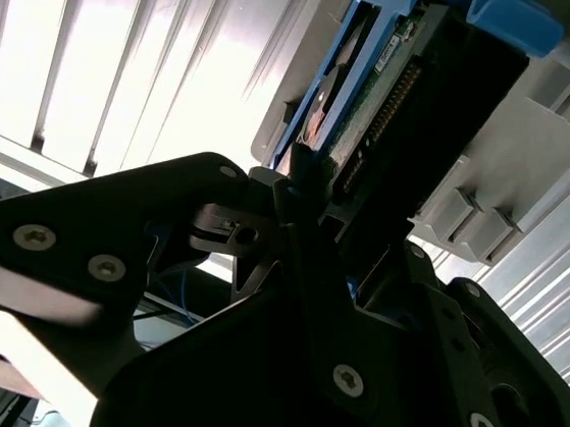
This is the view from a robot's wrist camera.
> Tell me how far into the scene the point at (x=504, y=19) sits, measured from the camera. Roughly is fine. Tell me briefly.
About 9 cm.
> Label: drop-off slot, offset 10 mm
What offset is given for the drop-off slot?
The drop-off slot offset is 10 mm.
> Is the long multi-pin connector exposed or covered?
It's exposed, with its row of contacts facing the camera.
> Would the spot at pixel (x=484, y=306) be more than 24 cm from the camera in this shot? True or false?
False
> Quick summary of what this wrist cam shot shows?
A black bolted gripper reaches toward a blue-framed part with a green circuit board and a pin connector, next to grey plastic pieces on a ridged light surface.
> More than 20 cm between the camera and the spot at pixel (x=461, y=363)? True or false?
False
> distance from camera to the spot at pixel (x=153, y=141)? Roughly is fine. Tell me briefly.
Roughly 29 cm from the viewpoint.
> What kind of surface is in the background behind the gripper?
It's a pale, ridged surface with parallel grooves running diagonally across the view.
